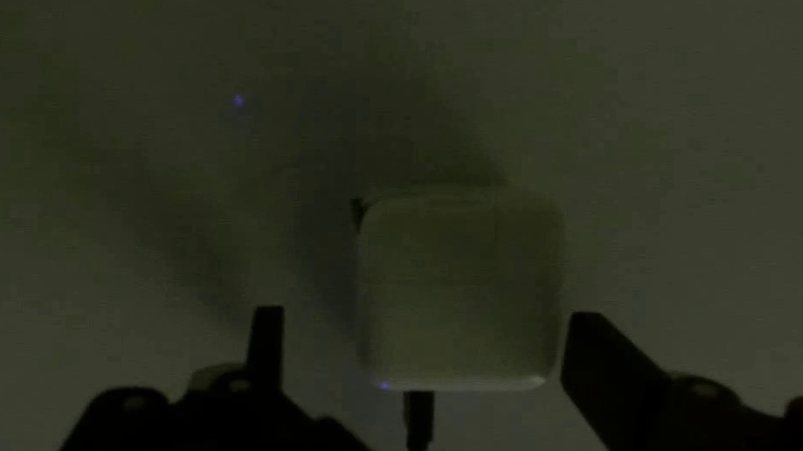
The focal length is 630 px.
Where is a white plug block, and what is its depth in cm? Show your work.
Location: (462, 243)
Edge pixels: (359, 288), (559, 288)
Size in the image = 559 − 359 = 200 px
Actual size ≈ 4.3 cm
Distance from the camera = focal length × actual size / size in the image = 630 × 4.3 / 200 = 13.5 cm
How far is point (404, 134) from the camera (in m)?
0.159
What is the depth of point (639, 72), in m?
0.155
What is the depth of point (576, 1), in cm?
15.1
